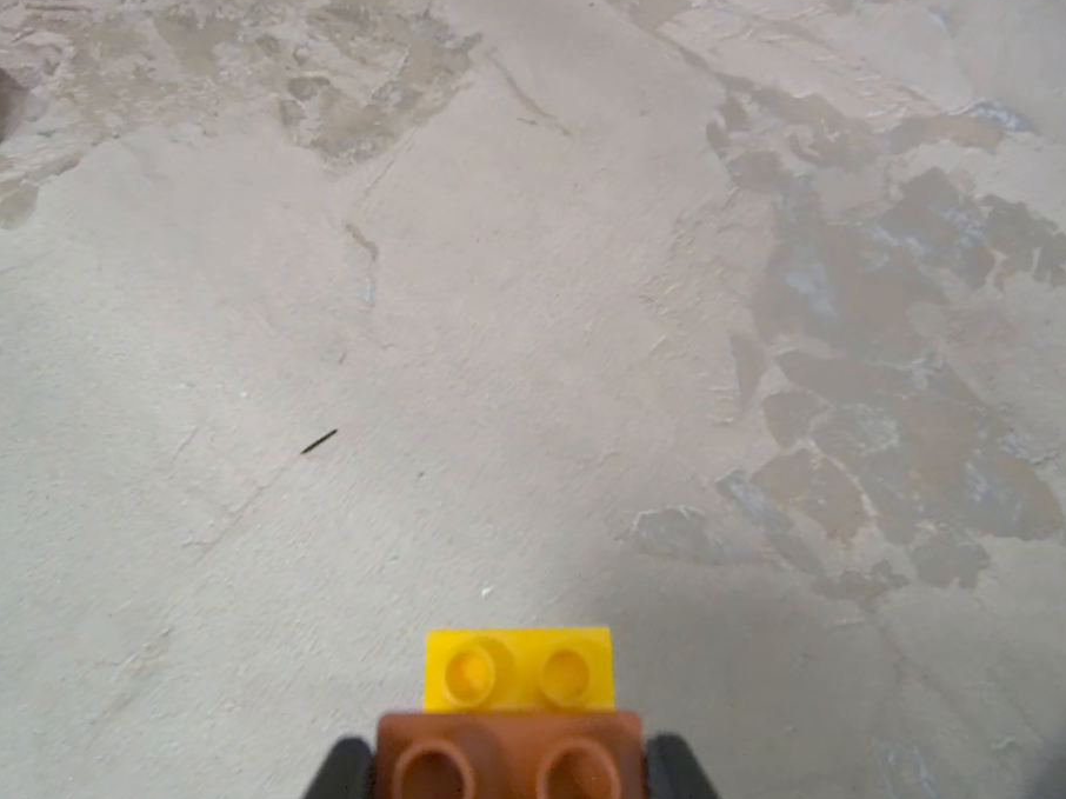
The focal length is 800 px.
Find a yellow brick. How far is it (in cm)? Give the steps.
Location: (491, 671)
Edges: (426, 673), (612, 669)
Size in the image = √((612 − 426)² + (673 − 669)²) = 186 px
Physical size ≈ 2.2 cm
Depth = focal length × physical size ÷ size in the image = 800 × 2.2 ÷ 186 = 9.5 cm
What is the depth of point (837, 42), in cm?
30.8
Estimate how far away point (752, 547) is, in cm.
21.5
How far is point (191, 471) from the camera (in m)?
0.23
